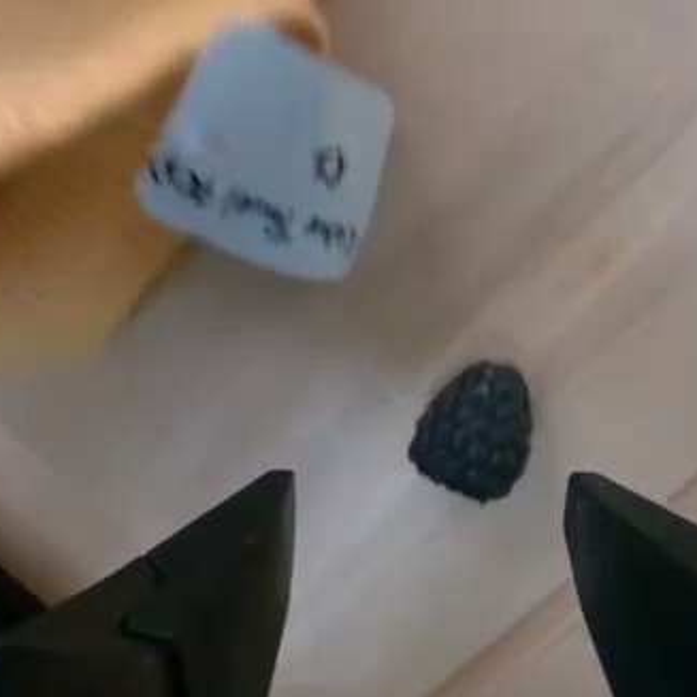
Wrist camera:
<question>I'd like to know the width of the small dark blackberry located at [469, 444].</question>
<answer>0.021 m</answer>
<question>What distance is there between the small dark blackberry located at [469, 444] and the white tag located at [261, 175]?</question>
<answer>0.061 m</answer>
<question>How much distance separates the camera from the white tag located at [261, 175]?</question>
<answer>0.110 m</answer>
<question>Work out how far the small dark blackberry located at [469, 444] is from the camera's viewpoint.</question>
<answer>0.131 m</answer>
